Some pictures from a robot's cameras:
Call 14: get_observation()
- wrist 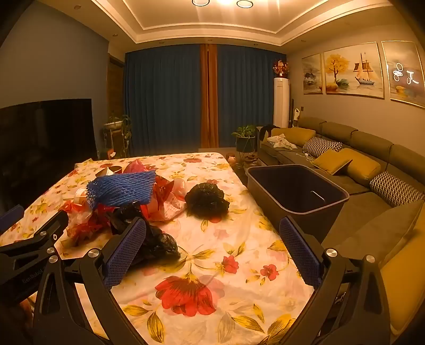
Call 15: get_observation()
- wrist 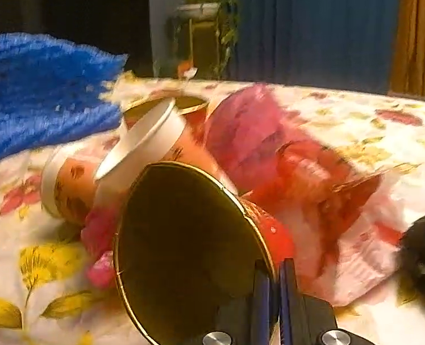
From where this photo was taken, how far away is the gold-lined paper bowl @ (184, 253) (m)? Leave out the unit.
0.15
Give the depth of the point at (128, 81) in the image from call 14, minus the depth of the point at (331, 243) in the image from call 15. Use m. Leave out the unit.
2.64
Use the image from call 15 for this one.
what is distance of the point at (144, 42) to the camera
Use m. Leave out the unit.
1.98
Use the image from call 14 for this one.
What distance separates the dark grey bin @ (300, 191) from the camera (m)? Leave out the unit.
0.50
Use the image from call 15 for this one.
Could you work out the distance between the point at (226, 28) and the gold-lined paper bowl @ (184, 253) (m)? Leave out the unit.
2.48
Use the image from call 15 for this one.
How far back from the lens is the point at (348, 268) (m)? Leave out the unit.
0.21
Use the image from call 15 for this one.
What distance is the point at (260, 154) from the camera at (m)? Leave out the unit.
0.25
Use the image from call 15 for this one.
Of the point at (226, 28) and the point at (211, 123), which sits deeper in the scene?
point at (226, 28)
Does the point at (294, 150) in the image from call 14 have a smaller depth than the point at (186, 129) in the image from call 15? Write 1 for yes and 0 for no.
0
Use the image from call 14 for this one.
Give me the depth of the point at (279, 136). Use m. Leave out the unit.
2.56
